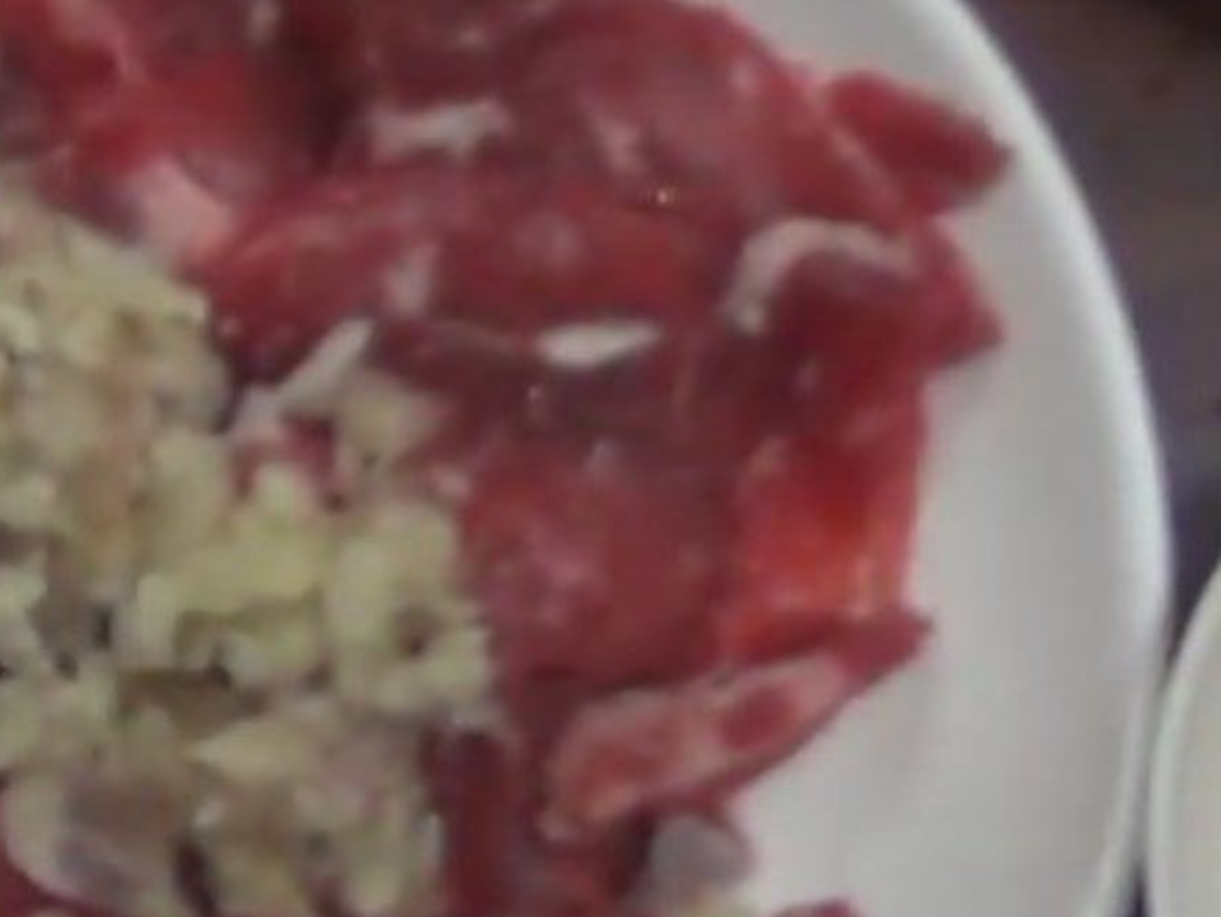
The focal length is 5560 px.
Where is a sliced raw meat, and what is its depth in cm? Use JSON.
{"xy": [454, 257], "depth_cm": 52.8}
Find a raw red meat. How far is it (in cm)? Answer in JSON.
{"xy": [566, 445], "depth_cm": 52.7}
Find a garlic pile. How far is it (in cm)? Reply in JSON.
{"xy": [85, 555], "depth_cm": 51.5}
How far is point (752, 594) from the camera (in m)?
0.536
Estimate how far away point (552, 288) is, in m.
0.528
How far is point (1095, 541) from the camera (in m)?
0.524
